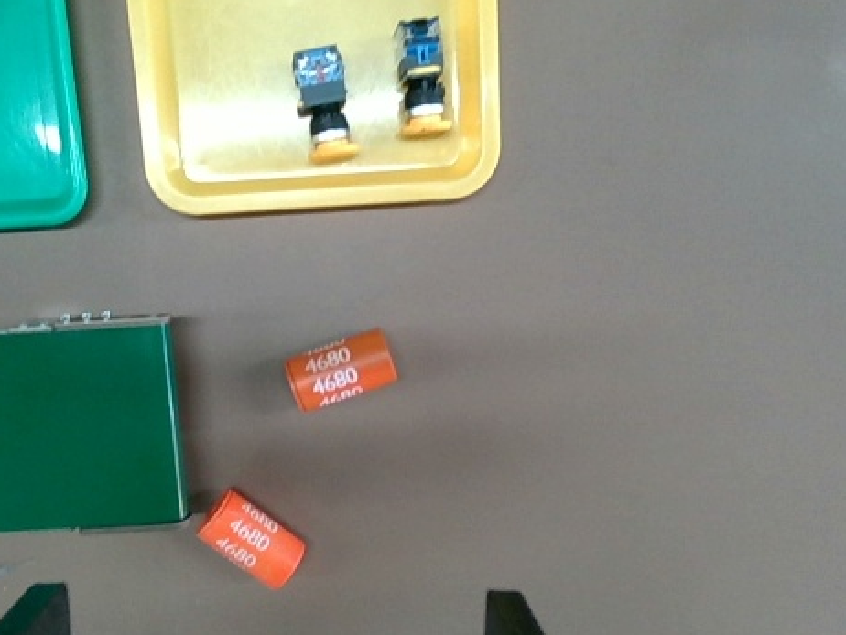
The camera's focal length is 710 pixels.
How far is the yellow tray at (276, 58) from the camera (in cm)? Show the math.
Actual size ~ 26.6 cm
Endpoints: (134, 62), (496, 53)
Size in pixels = sqrt((496 - 134)**2 + (62 - 53)**2) = 362 px
Depth = focal length * actual size / size in pixels = 710 * 26.6 / 362 = 52.2 cm
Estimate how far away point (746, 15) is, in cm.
54.1
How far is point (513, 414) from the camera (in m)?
0.595
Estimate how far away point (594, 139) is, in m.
0.556
